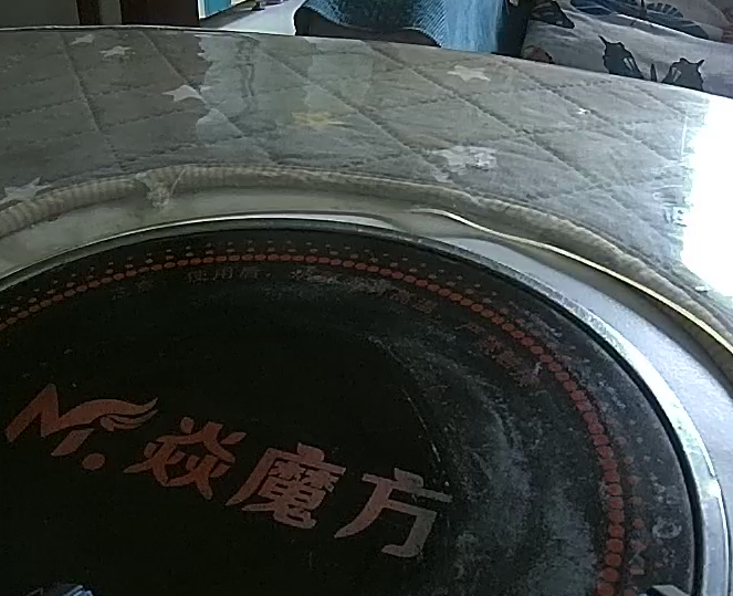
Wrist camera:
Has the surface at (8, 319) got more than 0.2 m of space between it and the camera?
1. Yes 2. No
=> 1
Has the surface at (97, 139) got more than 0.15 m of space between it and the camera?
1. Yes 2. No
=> 1
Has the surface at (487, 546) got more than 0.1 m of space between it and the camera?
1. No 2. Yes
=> 2
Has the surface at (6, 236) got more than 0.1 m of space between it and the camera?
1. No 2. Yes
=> 2
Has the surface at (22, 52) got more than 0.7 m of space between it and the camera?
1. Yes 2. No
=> 2
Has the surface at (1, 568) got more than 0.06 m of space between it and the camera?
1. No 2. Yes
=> 2
